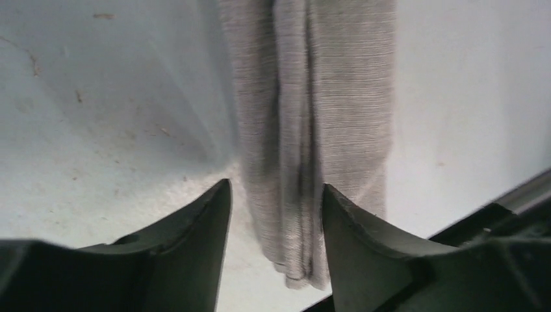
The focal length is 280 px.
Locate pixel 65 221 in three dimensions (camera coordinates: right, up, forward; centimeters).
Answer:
(-11.3, -3.4, 14.8)

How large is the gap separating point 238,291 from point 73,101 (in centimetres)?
16.1

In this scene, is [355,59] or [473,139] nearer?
[355,59]

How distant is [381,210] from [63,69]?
0.648 ft

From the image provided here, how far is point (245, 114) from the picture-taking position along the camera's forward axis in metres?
0.146

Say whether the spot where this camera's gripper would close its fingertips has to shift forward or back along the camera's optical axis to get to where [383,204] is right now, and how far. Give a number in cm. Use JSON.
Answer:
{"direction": "forward", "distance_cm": 4.5}

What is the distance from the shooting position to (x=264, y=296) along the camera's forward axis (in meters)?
0.215

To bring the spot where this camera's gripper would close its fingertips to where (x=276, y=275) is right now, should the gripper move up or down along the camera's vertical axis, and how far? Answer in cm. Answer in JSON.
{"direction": "down", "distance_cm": 7.2}

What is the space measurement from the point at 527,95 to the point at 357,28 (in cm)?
16.3

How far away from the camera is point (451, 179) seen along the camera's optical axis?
0.221 meters

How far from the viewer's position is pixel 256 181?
0.537ft

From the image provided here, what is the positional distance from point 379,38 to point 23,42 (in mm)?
160

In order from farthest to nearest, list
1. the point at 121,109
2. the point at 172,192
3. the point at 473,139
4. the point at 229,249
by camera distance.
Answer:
1. the point at 473,139
2. the point at 229,249
3. the point at 172,192
4. the point at 121,109

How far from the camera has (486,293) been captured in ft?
0.120

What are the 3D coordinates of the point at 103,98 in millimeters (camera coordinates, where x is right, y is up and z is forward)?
(-81, 27, 129)

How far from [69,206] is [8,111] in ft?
0.172

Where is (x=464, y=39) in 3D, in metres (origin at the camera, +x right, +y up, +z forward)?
(0.116, 0.073, 0.171)

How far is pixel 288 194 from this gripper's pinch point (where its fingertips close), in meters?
0.010

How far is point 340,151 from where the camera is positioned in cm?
15.5

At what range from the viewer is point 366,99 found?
151mm

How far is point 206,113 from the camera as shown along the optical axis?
146 millimetres

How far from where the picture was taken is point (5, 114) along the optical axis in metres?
0.121

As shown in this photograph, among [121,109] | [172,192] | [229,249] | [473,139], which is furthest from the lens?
[473,139]

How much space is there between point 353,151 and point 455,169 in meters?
0.114

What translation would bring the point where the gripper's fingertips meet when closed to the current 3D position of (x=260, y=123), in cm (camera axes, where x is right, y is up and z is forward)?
(-0.7, 3.6, -0.1)
